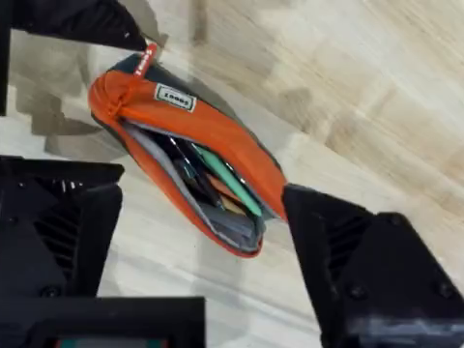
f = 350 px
**What's the grasp width for the bag (centimeters)? Roughly is fine.**
9 cm.

**Not the pixel distance, the real one: how far is the orange fabric @ x=230, y=141 from the bag @ x=202, y=158 (centimeters)? Roughly is fine.**
4 cm.

**Can you estimate how long the bag is (centimeters)? Roughly is fine.**
22 cm.

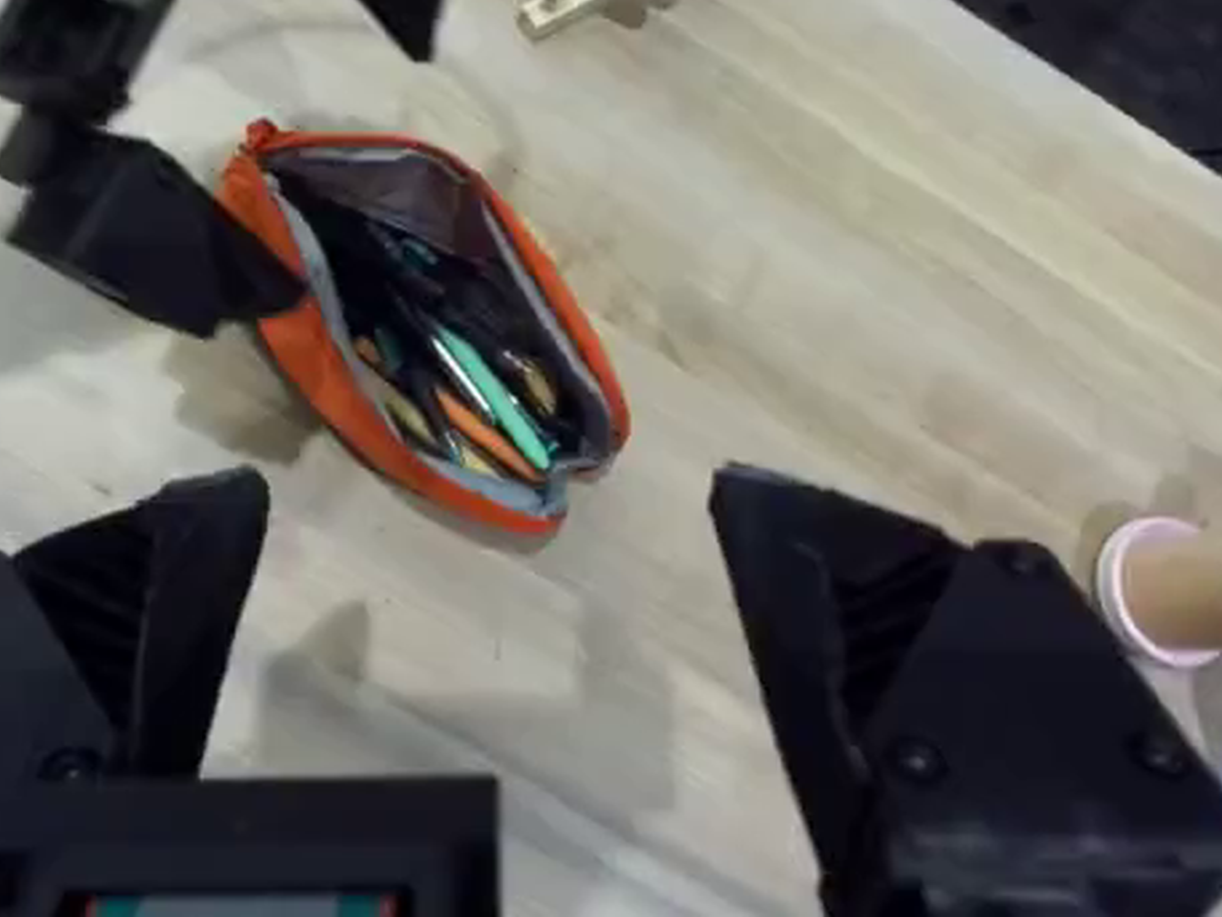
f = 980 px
**Not the pixel distance, the real one: how far is the bag @ x=431, y=343 from the green pen @ x=498, y=397 (centimeters)? Roughly is fine.**
4 cm.

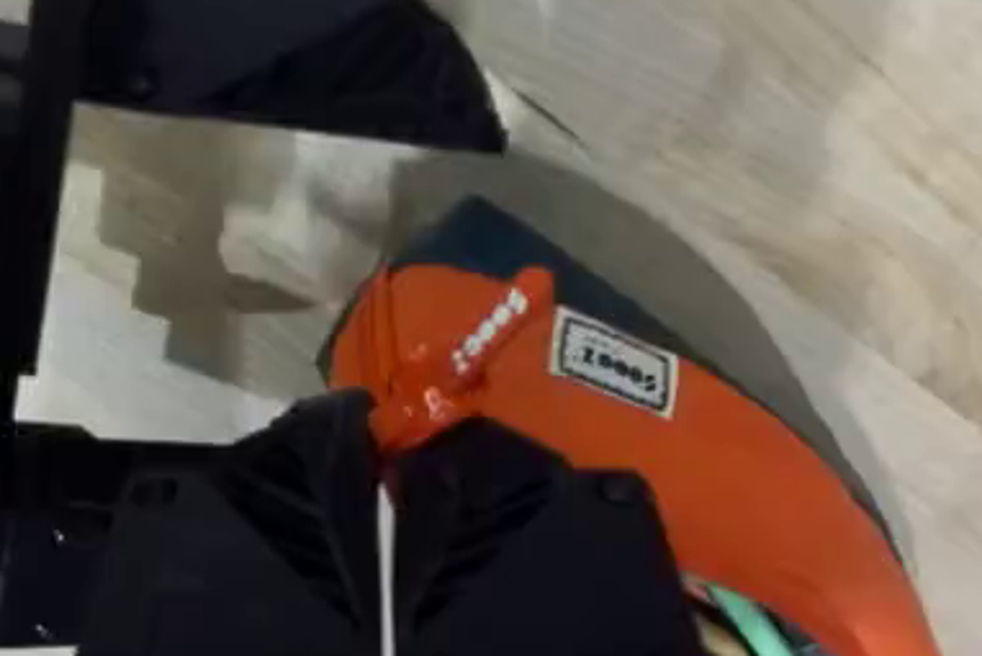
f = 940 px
**Not the pixel distance, the real one: how far is the orange fabric @ x=769, y=531 from the small white label @ x=600, y=356 (centimeters)? Roughly is fine.**
6 cm.

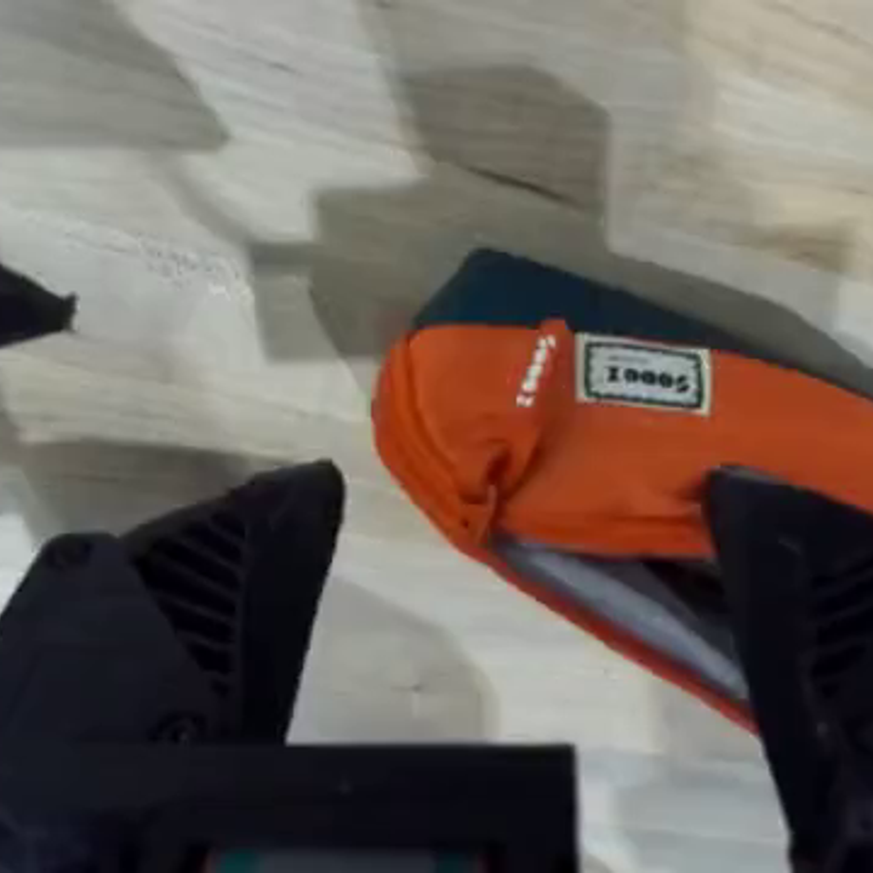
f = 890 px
**Not the pixel distance, the real one: how far is the small white label @ x=634, y=372 from the orange fabric @ x=573, y=474 (centimeters)? Roughly is fine.**
4 cm.

